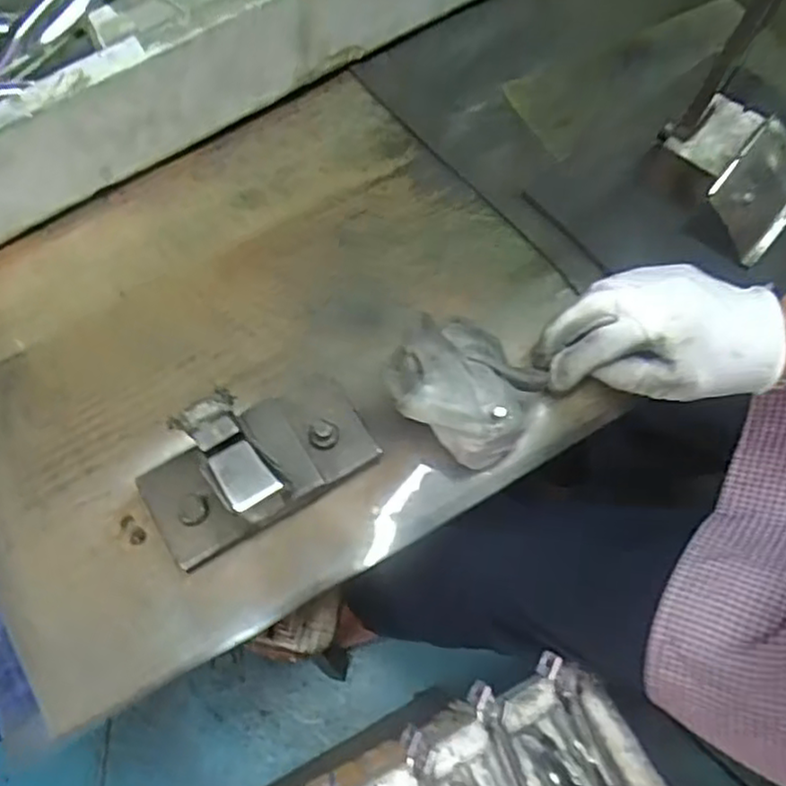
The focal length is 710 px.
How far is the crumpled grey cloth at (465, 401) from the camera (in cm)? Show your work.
Edge pixels: (398, 347), (520, 437)
Physical size ≈ 8.8 cm
Size in the image = √((520 − 398)² + (437 − 347)²) = 152 px
Distance = focal length × physical size / size in the image = 710 × 8.8 / 152 = 41.1 cm
